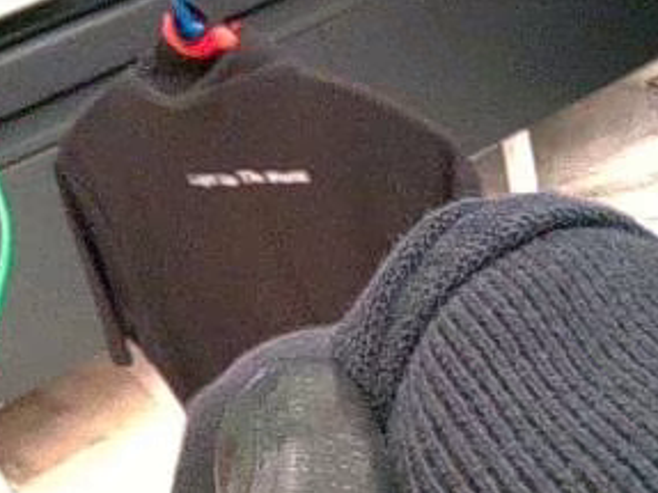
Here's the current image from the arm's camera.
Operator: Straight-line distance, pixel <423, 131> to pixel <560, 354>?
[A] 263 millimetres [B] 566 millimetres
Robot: [B] 566 millimetres
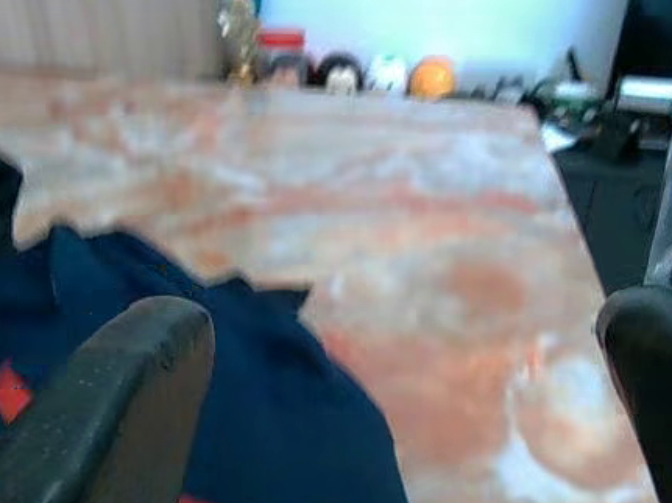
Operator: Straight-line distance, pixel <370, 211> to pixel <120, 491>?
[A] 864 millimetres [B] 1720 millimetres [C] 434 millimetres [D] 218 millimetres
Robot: [C] 434 millimetres
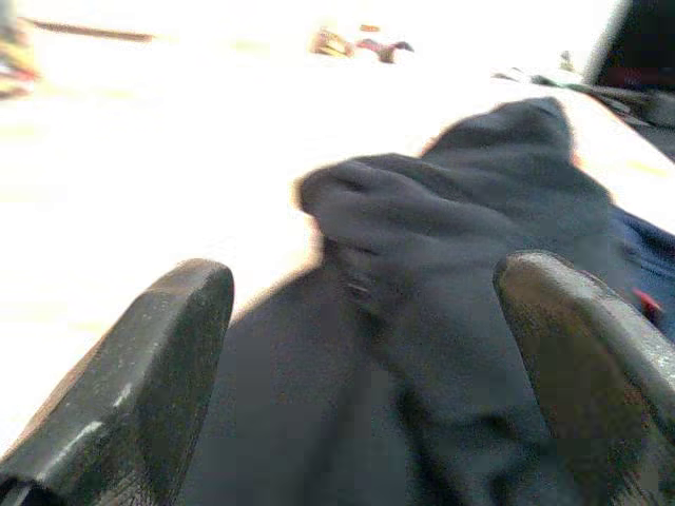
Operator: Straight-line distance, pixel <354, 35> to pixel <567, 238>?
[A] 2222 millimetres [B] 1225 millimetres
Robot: [B] 1225 millimetres
